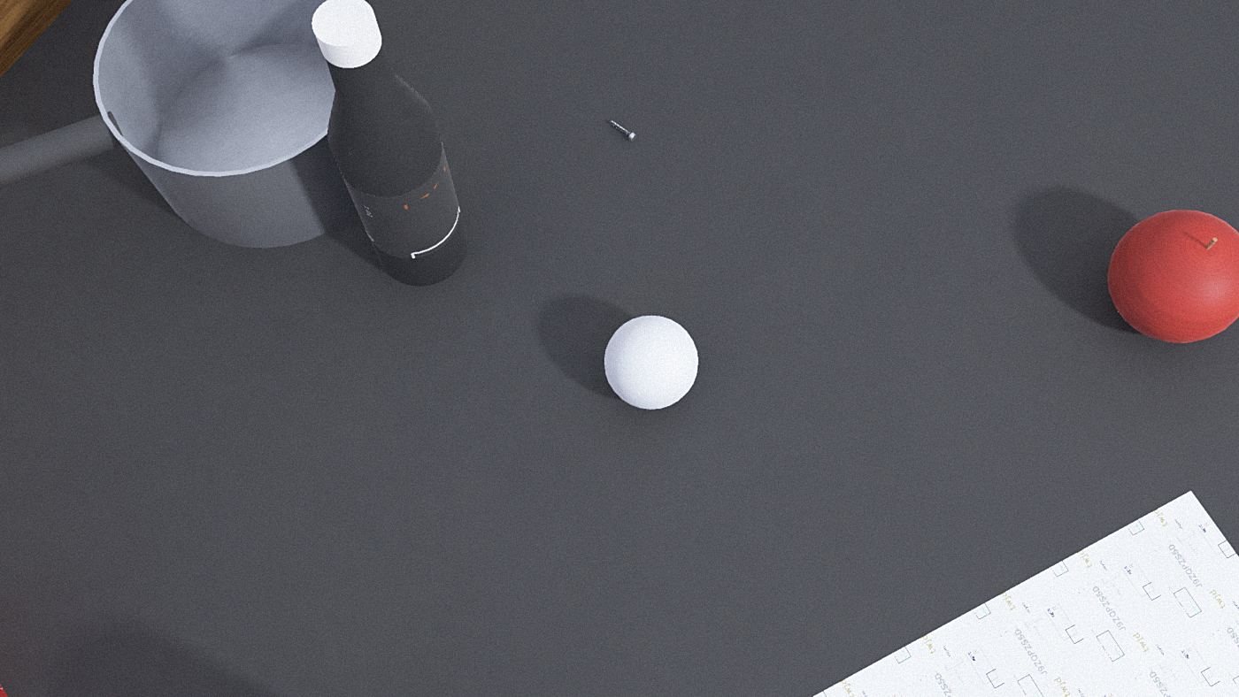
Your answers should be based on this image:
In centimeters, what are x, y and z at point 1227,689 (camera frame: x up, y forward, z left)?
(-19.2, 66.4, -34.3)

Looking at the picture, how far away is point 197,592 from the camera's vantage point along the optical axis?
692 millimetres

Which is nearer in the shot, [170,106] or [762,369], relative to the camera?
[762,369]

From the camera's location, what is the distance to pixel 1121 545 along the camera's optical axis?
696 mm

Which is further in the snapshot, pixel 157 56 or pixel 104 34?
pixel 157 56

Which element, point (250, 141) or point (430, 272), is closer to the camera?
point (430, 272)

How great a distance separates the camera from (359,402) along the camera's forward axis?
737 mm

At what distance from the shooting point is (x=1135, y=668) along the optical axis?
0.67 metres

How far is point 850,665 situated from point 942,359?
20.2 centimetres

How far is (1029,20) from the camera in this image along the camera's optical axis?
844mm

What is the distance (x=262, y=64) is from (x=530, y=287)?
0.26 metres

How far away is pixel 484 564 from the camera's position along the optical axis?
0.70 meters

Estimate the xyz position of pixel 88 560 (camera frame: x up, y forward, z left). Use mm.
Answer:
(-126, 700, 316)

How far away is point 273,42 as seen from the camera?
83.7 centimetres

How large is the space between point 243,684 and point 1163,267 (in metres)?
0.58

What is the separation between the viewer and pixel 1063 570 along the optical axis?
691mm

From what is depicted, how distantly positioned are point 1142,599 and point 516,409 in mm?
386

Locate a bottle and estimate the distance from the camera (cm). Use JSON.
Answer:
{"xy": [388, 151], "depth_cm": 63.0}

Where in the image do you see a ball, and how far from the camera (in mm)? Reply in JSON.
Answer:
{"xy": [650, 362], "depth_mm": 686}
